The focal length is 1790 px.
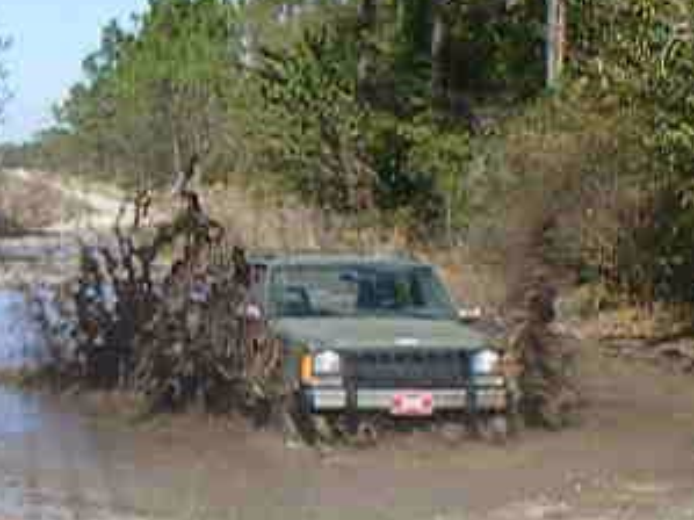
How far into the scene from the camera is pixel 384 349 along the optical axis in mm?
13848

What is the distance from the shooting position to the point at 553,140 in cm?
2712

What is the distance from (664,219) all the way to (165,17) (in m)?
55.3

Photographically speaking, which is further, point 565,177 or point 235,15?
point 235,15

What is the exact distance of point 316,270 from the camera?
15.5 meters

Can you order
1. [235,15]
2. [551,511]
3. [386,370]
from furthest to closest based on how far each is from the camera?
[235,15] > [386,370] > [551,511]

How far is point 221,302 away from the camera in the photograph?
51.0ft

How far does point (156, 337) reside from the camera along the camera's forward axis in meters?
16.4

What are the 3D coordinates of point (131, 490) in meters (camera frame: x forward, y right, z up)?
(12.64, -1.52, -1.63)

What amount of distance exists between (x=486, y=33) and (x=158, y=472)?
3092cm

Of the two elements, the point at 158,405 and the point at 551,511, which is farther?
the point at 158,405

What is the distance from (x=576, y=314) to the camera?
2823cm

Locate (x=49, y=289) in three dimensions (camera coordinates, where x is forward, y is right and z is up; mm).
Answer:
(18128, -3011, -294)

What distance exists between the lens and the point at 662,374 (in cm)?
2127

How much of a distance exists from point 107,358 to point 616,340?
33.4ft

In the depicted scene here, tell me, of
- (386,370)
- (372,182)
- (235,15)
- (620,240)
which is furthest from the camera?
(235,15)

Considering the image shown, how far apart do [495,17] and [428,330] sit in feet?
96.3

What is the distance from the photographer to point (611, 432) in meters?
15.4

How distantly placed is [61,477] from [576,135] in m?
14.8

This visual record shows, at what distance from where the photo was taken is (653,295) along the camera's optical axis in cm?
2679

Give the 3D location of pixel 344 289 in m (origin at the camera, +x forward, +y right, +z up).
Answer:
(15.33, -0.02, -0.25)

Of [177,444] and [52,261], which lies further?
[52,261]

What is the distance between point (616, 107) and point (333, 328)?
11.5 metres
